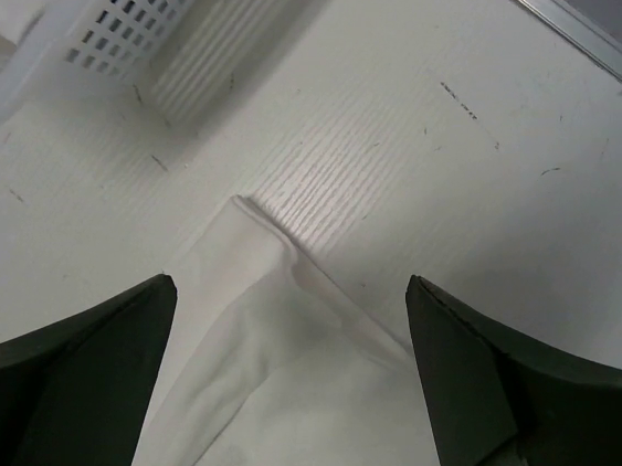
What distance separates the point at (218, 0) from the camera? about 24.6 centimeters
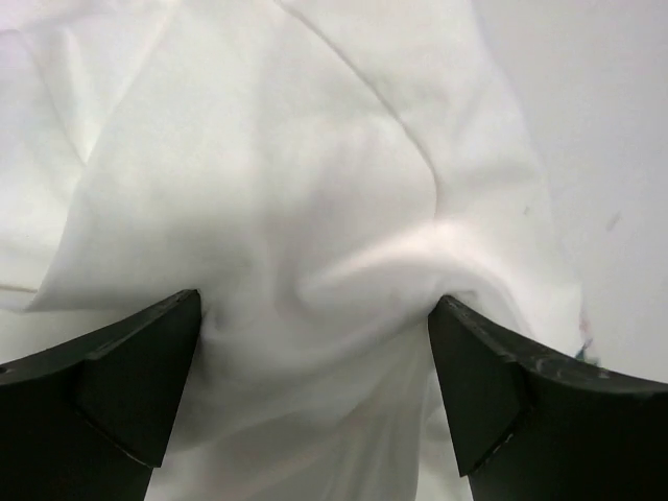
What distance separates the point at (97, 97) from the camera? about 13.7 centimeters
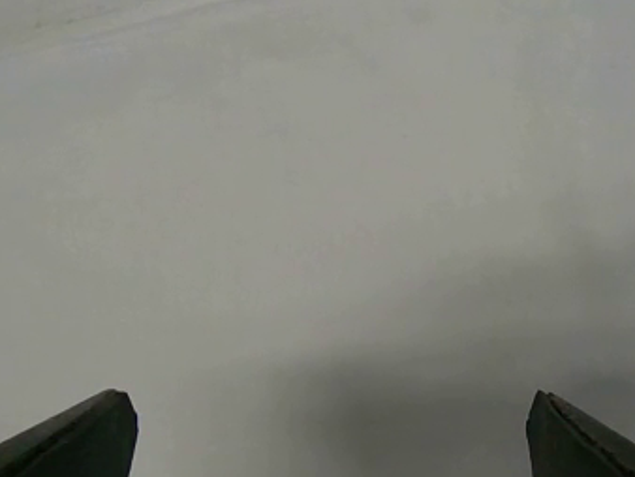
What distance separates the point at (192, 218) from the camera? about 22.9 centimeters
